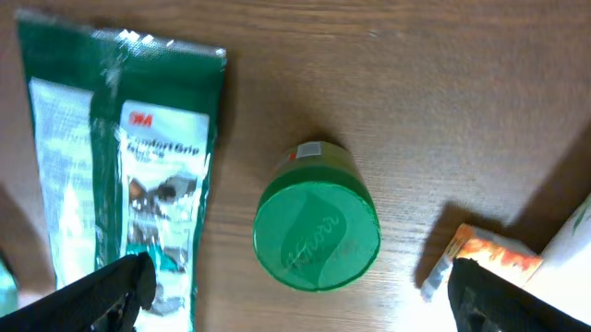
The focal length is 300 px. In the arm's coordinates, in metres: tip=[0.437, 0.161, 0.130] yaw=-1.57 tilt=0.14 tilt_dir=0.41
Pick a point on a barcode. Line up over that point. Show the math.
Barcode: at (310, 148)
Going straight down, the gripper lands at: (299, 205)
Error right in the picture ~ 0.005 m
Error up in the picture ~ 0.014 m
Picture right, in the arm's axes = (cos(yaw), sin(yaw)) = (cos(-1.57), sin(-1.57)) = (0.001, -1.000)
Picture up, in the arm's axes = (-sin(yaw), cos(yaw)) = (1.000, 0.001)
Move = error right * picture right + error up * picture up = 0.005 * (0.001, -1.000) + 0.014 * (1.000, 0.001) = (0.014, -0.005) m
Goal = tip + move = (0.437, 0.161) + (0.014, -0.005) = (0.451, 0.156) m
Distance to move = sqrt(0.014**2 + (-0.005)**2) = 0.015 m
Lined up already (within 0.02 m)? 0.015 < 0.02, so yes
